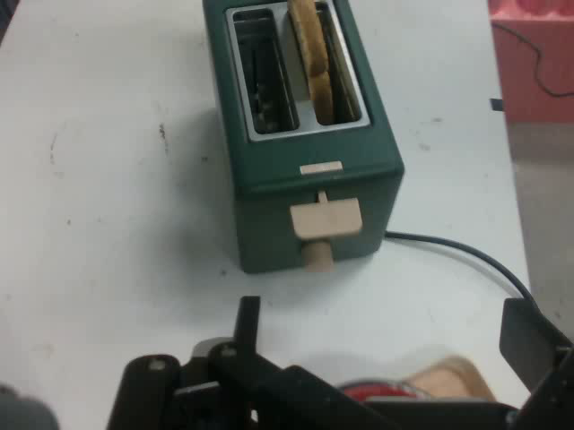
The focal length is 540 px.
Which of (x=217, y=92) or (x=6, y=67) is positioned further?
(x=6, y=67)

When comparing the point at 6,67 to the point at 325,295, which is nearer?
the point at 325,295

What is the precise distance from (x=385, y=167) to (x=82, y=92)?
398 millimetres

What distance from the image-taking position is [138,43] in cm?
66.2

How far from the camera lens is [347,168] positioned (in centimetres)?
39.1

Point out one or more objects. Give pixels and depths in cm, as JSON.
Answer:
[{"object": "dark green toaster", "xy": [305, 152], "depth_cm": 39.6}, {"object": "toast", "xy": [310, 44], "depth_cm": 39.4}, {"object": "beige lever", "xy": [327, 219], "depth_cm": 38.9}]

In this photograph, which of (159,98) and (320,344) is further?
(159,98)

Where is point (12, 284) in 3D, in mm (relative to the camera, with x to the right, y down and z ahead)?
(-259, 66, 515)

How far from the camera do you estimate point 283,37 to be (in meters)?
0.460

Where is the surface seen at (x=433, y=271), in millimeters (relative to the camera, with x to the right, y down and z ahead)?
(141, 56, 525)

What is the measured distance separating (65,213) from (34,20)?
287 mm

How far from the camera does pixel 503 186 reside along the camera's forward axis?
573mm

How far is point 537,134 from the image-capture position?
1.613 meters

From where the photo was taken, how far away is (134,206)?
55.6 centimetres

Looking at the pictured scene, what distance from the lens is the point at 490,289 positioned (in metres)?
0.517

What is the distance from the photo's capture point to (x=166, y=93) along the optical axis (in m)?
0.626

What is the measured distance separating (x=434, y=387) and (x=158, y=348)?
24.5 cm

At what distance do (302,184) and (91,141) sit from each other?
0.309 m
